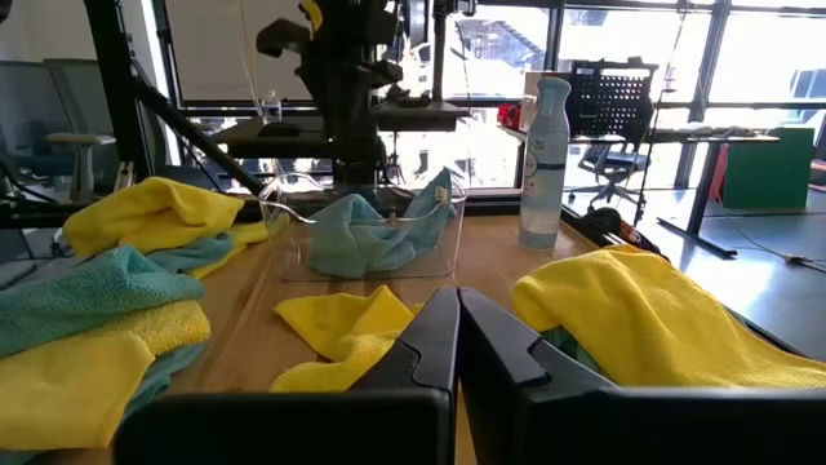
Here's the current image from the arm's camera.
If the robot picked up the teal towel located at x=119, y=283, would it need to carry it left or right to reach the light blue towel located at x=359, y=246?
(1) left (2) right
2
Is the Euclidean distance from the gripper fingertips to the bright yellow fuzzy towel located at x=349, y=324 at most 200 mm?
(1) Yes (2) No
2
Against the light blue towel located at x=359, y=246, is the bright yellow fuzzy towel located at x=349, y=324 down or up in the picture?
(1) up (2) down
2
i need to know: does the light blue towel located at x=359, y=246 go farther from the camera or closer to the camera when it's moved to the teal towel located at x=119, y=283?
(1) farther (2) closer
2
